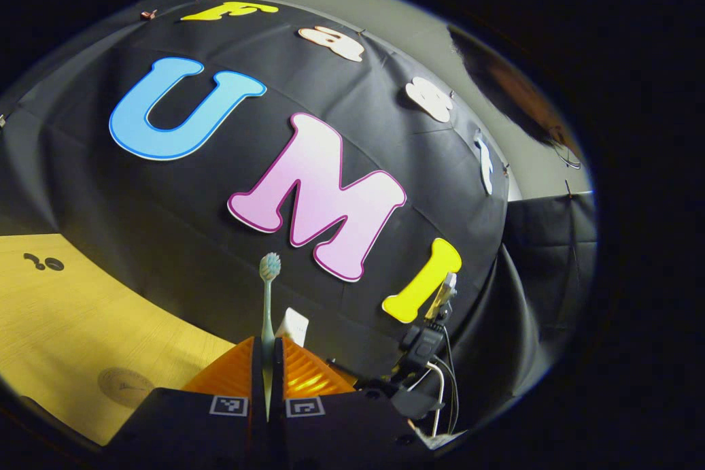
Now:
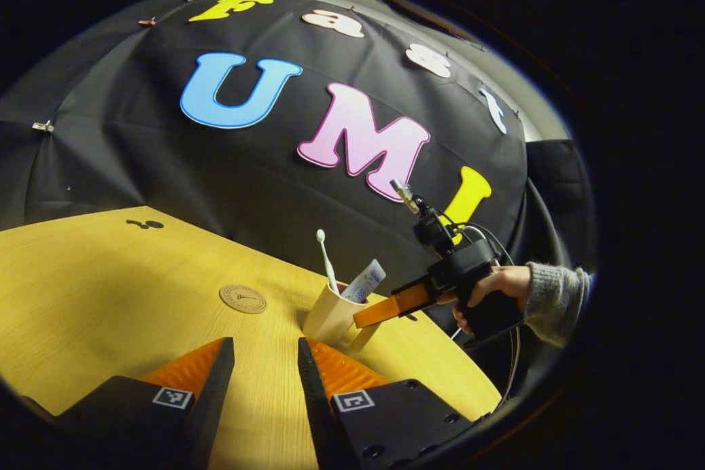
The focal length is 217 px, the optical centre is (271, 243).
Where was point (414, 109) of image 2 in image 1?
[394, 160]
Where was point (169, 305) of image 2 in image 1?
[40, 388]
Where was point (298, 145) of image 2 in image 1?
[230, 196]
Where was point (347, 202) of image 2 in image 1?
[283, 279]
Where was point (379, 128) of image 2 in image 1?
[344, 184]
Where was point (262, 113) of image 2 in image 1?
[195, 144]
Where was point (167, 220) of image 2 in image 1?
[71, 259]
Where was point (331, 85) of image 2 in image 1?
[297, 116]
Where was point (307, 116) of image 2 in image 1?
[253, 156]
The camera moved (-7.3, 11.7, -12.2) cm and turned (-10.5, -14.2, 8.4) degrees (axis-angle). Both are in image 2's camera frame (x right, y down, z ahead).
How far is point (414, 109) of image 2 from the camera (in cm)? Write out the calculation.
Match in image 1: (394, 160)
Lens distortion: too large to triangulate
Estimated depth ≈ 43.3 cm
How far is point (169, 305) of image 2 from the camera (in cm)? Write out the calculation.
Match in image 1: (40, 388)
Lens distortion: too large to triangulate
Estimated depth ≈ 29.0 cm
